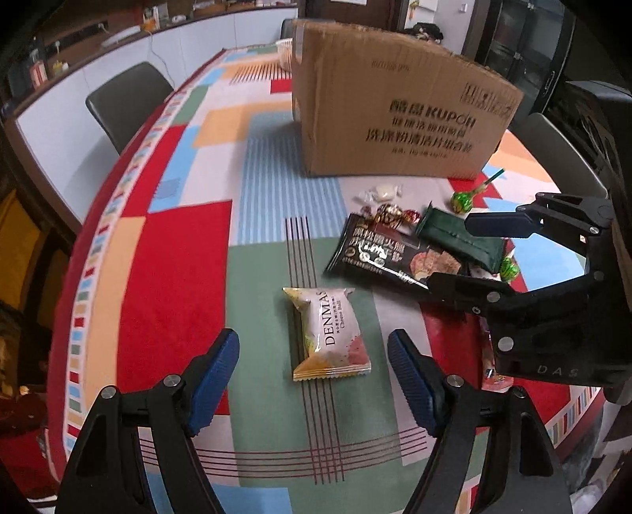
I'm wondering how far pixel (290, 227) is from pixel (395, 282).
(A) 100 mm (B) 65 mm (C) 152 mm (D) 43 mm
(A)
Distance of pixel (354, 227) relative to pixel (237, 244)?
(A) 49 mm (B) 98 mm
(B)
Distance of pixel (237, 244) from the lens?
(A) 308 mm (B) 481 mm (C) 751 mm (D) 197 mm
(D)
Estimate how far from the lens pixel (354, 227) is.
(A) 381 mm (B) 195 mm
(B)
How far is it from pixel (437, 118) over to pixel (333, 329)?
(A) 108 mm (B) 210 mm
(B)
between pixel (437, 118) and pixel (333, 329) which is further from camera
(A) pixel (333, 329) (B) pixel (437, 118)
(B)
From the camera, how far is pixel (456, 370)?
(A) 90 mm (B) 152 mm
(B)
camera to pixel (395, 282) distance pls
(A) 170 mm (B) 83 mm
(A)
